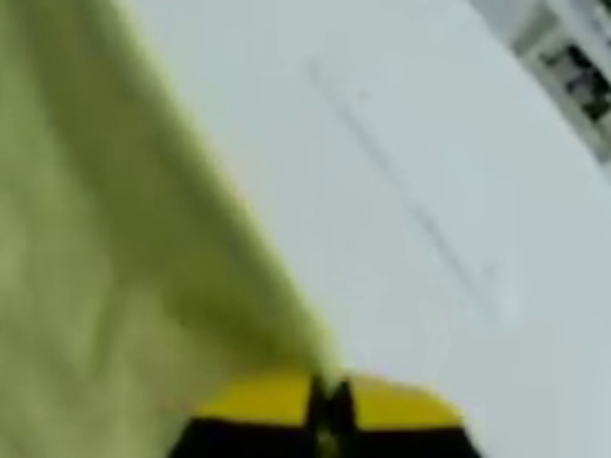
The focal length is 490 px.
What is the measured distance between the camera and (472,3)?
6.615ft

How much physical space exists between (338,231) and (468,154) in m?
0.249

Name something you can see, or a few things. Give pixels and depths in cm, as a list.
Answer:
- table (347, 80): 45.5 cm

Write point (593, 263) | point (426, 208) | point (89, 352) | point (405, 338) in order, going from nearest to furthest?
point (89, 352) < point (405, 338) < point (426, 208) < point (593, 263)

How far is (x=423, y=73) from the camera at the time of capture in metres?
0.567

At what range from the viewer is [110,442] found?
0.583 feet

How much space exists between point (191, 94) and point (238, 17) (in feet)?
0.419

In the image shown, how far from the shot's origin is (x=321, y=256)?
322 mm

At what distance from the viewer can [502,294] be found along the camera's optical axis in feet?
1.364

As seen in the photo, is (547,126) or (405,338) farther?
(547,126)

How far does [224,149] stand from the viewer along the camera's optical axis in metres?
0.321

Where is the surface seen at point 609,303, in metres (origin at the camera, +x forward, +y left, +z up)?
(0.543, -0.389, -0.112)

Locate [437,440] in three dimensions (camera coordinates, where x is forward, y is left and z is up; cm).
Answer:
(8.5, -2.4, -4.1)

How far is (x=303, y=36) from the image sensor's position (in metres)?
0.454

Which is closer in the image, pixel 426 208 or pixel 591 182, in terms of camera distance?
pixel 426 208

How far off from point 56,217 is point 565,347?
45.4cm

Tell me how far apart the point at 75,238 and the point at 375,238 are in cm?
23.5

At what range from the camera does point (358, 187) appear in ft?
1.246
